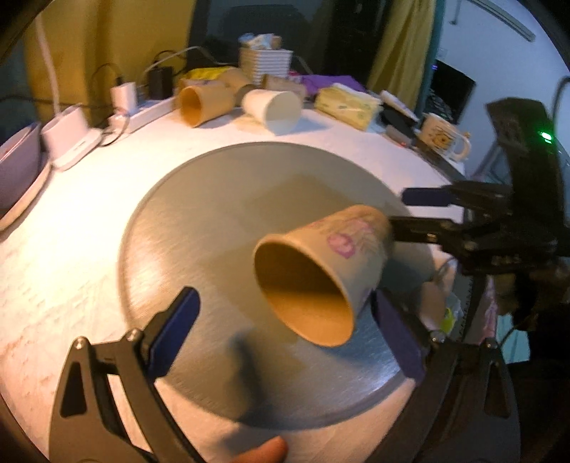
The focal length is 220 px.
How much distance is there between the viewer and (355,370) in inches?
4.94

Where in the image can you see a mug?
(445, 139)

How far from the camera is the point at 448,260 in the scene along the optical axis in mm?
210

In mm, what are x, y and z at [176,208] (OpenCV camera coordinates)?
(-102, -22, 190)

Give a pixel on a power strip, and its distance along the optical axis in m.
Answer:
(143, 114), 0.282 m

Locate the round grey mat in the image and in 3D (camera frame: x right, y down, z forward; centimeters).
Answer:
[214, 199], at (-6.7, -3.0, 20.5)

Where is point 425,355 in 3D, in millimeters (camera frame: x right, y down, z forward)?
(52, 46, 58)

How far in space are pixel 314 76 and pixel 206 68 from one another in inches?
12.01

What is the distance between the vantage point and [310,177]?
252mm

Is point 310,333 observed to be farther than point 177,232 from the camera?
No

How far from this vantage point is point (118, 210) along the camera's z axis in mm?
178

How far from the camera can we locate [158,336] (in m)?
0.07

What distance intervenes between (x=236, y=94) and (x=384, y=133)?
0.32 metres

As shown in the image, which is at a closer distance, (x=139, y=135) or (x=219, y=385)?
(x=219, y=385)

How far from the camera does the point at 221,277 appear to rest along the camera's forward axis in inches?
6.17

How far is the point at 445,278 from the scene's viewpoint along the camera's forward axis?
19.1 centimetres

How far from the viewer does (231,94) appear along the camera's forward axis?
1.033 ft

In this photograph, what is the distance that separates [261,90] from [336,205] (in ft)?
0.75

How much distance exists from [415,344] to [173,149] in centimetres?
32.0

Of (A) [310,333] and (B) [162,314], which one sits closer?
(B) [162,314]

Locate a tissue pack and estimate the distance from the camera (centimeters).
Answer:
[349,103], 36.2 centimeters
